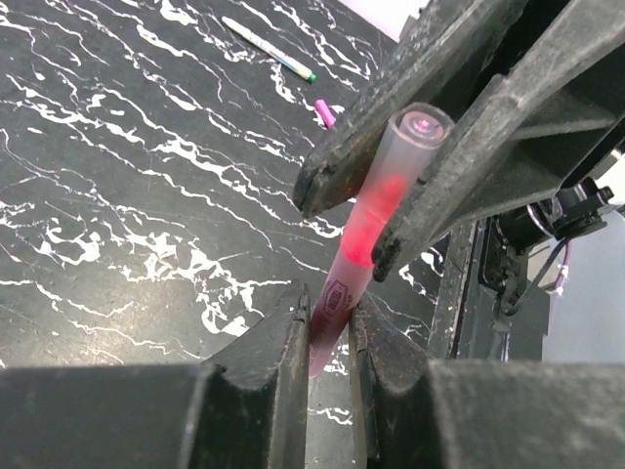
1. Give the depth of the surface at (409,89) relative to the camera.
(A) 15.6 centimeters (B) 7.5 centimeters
B
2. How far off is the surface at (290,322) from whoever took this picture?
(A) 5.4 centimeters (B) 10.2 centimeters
B
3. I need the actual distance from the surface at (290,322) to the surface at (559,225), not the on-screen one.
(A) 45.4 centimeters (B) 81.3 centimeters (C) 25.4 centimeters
A
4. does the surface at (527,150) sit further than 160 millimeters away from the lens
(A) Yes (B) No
B
